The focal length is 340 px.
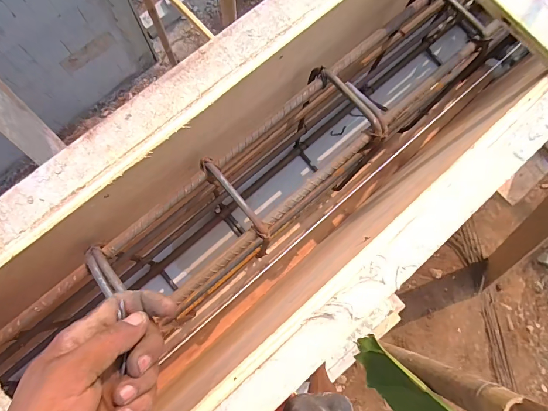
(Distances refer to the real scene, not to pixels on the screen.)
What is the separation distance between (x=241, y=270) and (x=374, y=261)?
32.7 cm

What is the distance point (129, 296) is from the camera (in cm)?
23.0

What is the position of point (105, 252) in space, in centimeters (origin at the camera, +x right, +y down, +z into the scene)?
(-16.4, 4.5, 31.7)

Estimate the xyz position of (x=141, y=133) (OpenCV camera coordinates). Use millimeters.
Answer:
(-116, -63, 287)

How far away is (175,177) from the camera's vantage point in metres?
0.37

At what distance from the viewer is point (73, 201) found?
0.894ft

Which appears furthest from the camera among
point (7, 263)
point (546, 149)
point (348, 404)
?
point (546, 149)

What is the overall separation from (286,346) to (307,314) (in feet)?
0.10

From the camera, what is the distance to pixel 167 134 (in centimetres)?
28.8

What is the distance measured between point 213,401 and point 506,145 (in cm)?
33.5

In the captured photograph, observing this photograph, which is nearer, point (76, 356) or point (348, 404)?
point (76, 356)

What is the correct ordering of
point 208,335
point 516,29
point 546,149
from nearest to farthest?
point 516,29
point 208,335
point 546,149

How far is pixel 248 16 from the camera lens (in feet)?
1.03

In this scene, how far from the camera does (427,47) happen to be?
25.32 inches

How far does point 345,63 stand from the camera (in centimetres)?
38.1

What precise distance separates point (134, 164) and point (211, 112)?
0.09 metres

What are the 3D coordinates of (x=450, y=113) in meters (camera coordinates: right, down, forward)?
(0.327, -0.171, 0.644)

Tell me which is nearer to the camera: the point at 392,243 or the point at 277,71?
the point at 392,243

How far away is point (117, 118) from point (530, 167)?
1541mm

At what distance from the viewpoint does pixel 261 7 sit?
0.32 metres

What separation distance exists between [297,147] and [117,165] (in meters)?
0.36

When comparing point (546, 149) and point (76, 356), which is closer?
point (76, 356)

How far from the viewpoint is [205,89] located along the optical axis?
300 millimetres
